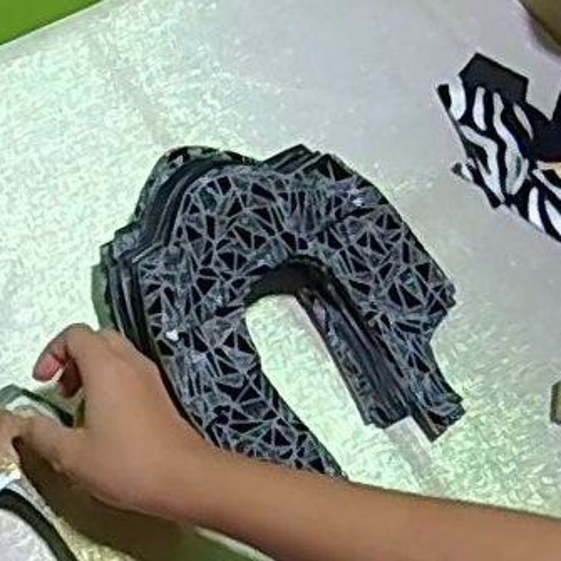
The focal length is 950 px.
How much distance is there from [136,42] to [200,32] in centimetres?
5.1

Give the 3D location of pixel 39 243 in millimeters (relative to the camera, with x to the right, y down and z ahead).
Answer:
(-167, -26, 646)

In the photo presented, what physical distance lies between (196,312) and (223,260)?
35mm

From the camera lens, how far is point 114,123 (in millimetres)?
684

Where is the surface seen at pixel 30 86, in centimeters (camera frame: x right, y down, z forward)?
(-18.5, -14.4, 68.8)

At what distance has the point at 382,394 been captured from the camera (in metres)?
0.611

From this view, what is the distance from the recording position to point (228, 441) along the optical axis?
580 mm

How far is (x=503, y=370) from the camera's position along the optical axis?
64.1 centimetres

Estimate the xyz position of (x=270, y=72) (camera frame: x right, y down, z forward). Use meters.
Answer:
(-0.008, -0.161, 0.726)

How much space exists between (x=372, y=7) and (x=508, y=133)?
0.511ft

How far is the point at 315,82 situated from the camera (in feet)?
2.383

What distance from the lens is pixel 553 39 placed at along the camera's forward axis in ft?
2.507

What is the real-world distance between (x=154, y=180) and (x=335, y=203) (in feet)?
0.395

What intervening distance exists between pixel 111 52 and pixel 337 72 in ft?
0.572

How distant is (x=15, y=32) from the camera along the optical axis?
27.69 inches

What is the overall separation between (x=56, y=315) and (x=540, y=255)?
0.340 m

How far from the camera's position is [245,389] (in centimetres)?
58.7

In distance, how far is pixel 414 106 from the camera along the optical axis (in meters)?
0.721
